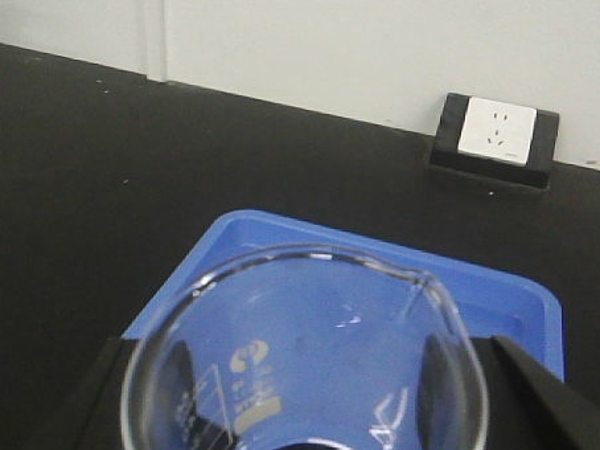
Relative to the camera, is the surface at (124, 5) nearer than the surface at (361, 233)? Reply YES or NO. NO
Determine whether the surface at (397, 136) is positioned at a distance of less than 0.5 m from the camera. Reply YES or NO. NO
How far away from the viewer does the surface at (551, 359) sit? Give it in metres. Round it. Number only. 0.52
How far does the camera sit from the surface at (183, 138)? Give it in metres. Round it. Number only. 0.85
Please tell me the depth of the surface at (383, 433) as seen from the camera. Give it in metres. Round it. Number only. 0.12
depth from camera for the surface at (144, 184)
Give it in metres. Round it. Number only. 0.75
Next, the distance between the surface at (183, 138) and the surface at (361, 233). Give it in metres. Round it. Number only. 0.29
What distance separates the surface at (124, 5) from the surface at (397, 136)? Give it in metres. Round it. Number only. 0.44
